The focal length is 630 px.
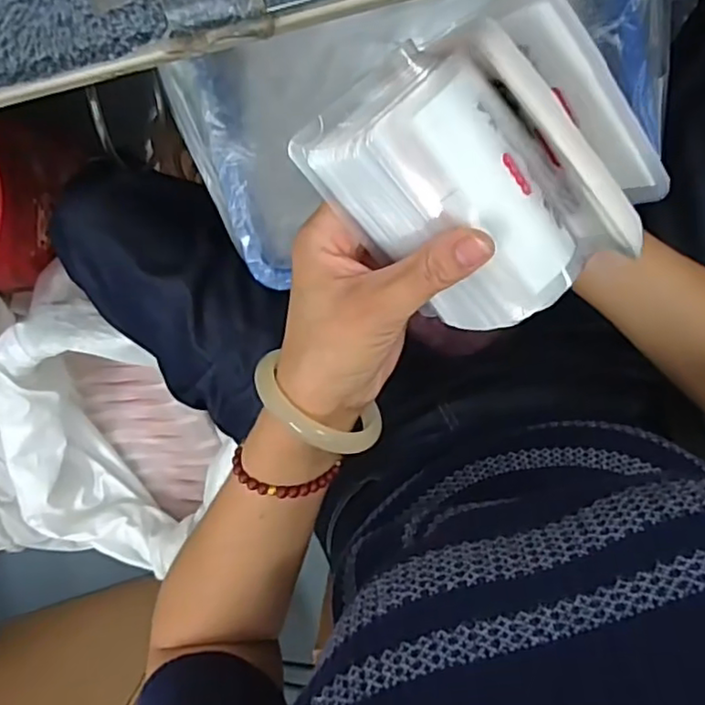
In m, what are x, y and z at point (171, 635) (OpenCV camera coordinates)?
(-0.107, 0.167, 0.389)

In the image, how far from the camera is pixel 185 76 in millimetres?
514

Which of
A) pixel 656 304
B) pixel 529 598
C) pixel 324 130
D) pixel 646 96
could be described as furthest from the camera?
pixel 646 96

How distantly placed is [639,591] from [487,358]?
0.361 m

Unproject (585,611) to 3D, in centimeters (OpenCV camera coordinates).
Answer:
(8.3, 9.1, 22.6)

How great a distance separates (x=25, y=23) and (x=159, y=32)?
83 millimetres

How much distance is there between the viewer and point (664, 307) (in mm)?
398

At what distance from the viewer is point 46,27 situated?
1.283ft

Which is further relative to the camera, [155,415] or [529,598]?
[155,415]

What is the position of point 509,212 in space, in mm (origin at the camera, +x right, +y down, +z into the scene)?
(69, -62, 273)

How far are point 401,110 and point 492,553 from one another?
18.2 cm

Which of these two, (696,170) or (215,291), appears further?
(215,291)

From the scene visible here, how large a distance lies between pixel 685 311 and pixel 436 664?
278mm

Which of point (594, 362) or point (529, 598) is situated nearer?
point (529, 598)

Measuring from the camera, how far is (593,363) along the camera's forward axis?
1.699 ft

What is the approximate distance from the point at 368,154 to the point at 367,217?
31mm

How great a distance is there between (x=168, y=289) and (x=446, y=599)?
0.413 meters

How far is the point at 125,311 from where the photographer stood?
1.960ft

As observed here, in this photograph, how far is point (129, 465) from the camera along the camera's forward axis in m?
0.938

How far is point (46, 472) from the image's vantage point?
0.833 metres

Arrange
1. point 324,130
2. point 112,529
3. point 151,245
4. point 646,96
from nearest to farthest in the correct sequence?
point 324,130
point 646,96
point 151,245
point 112,529

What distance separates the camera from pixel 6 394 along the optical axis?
77.3 centimetres

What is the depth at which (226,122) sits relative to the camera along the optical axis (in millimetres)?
537
